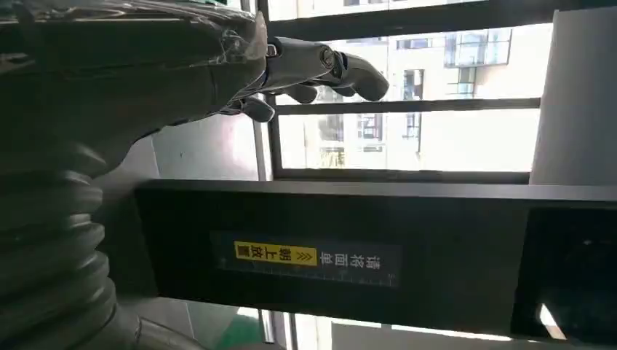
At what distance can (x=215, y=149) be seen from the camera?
55.4 cm

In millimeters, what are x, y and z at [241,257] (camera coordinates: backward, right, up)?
(-323, -75, -85)

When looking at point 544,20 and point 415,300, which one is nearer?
point 415,300

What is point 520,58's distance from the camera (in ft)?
5.841

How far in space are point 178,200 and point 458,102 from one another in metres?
1.924

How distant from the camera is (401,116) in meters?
2.014

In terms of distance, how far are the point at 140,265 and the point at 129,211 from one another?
6.4 centimetres

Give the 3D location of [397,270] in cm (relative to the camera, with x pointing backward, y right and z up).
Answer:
(-28.6, 7.7, -8.7)

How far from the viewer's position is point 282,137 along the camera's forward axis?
2.270m

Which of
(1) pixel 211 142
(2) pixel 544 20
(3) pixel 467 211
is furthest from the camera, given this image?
(2) pixel 544 20

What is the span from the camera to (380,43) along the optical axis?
6.497 ft

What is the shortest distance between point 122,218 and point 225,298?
13.7cm

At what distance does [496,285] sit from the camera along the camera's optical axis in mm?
268

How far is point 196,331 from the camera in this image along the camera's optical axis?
1.522 ft

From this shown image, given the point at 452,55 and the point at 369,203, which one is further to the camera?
the point at 452,55

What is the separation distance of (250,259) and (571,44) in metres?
2.022

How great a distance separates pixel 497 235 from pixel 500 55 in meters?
1.963

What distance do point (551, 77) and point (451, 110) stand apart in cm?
51.1

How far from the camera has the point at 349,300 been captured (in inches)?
12.05

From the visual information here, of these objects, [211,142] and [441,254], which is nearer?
[441,254]

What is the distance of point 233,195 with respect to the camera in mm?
306

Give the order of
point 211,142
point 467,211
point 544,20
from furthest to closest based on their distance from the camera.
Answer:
point 544,20 → point 211,142 → point 467,211

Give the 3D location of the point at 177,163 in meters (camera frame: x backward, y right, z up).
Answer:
(-0.437, -0.191, 0.017)
